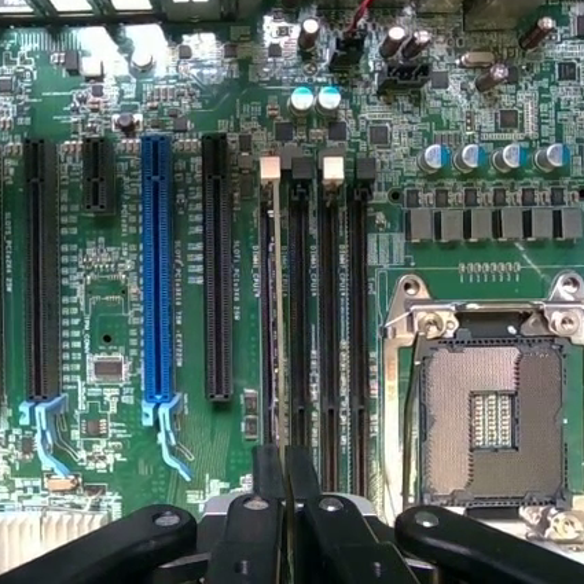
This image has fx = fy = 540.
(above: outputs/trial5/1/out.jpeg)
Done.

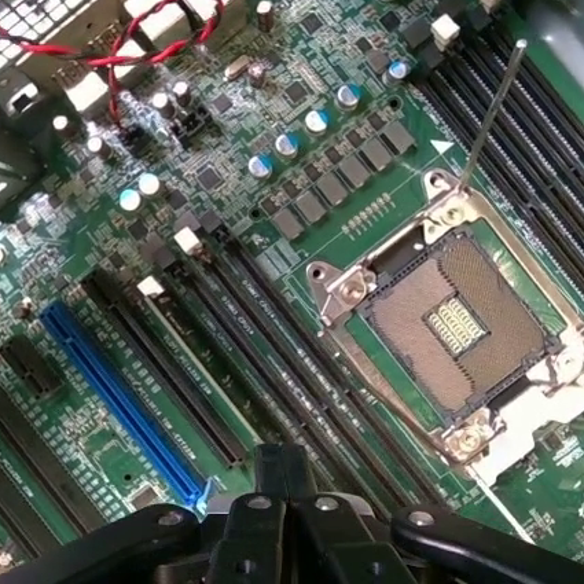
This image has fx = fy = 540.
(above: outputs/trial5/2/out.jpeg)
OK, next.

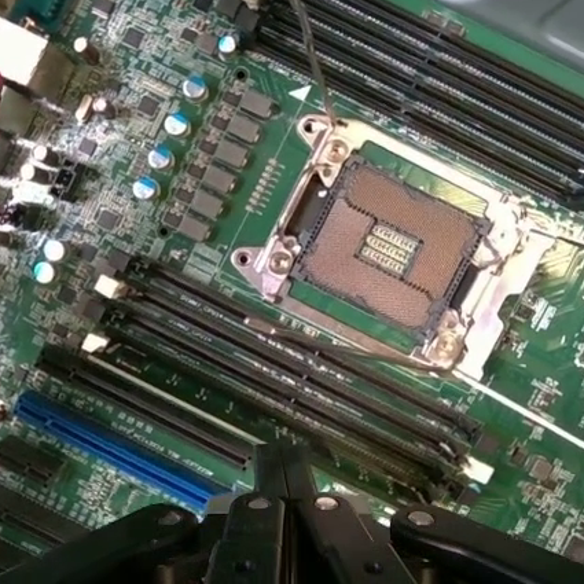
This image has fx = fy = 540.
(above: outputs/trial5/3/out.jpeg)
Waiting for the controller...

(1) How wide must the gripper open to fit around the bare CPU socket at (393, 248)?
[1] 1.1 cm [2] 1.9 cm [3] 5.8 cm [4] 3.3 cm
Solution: [3]
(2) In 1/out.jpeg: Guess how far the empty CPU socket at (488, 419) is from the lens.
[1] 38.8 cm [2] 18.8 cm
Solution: [2]
